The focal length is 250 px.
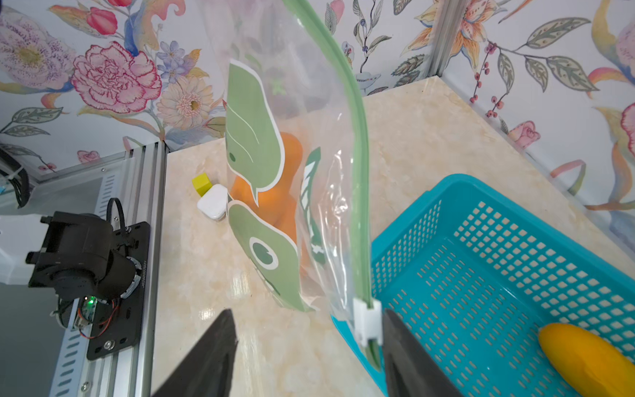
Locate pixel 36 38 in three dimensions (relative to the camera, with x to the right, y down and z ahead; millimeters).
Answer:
(-454, -241, 374)

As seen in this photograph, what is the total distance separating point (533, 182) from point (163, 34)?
2.341 ft

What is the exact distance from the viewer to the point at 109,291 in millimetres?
355

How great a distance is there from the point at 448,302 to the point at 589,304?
14.3 cm

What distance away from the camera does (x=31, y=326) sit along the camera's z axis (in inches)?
14.99

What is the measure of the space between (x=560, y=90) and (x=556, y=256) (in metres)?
0.293

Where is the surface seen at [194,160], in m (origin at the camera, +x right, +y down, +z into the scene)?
(-0.273, -0.079, 0.535)

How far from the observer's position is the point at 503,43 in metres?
0.481

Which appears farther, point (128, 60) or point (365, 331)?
point (128, 60)

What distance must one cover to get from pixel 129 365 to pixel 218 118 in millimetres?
465

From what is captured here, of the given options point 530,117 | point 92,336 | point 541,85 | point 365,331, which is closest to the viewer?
point 365,331

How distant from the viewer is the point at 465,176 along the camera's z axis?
33.9 centimetres

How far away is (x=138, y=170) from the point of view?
1.740 ft

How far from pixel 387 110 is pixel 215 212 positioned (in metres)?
0.435

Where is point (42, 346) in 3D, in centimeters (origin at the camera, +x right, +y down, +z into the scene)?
(-41.3, 20.7, 36.5)

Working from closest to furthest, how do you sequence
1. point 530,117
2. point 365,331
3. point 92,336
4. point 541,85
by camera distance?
1. point 365,331
2. point 92,336
3. point 541,85
4. point 530,117

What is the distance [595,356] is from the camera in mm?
274

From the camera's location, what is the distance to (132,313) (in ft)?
1.218

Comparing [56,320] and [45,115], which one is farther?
[45,115]

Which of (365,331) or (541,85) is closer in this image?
(365,331)

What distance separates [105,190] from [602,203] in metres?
0.925

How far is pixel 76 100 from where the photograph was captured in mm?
456

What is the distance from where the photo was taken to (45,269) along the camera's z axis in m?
0.278
